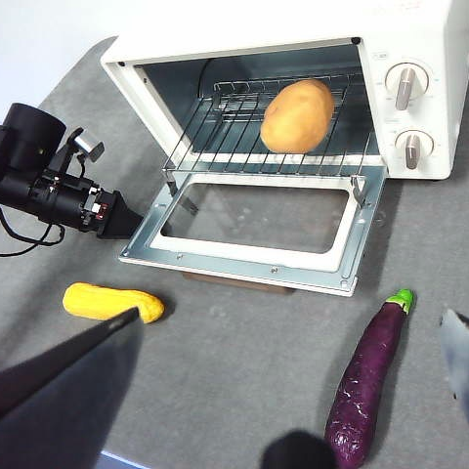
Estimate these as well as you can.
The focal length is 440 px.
Distance the end effector must still advance to draw even with the eggplant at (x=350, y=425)?
15.0 cm
Robot, is the potato at (x=298, y=116) under 10 cm from your finger tips? Return a boolean.
False
Is the yellow corn cob still farther away than 60 cm along the line the tool tip is pointing? Return a boolean.
False
Side offset from my fingertips to the yellow corn cob?
23.8 cm left
If I want the fingers aimed exactly at the eggplant, how do I shift them without going forward?
4.5 cm right, 19.1 cm down
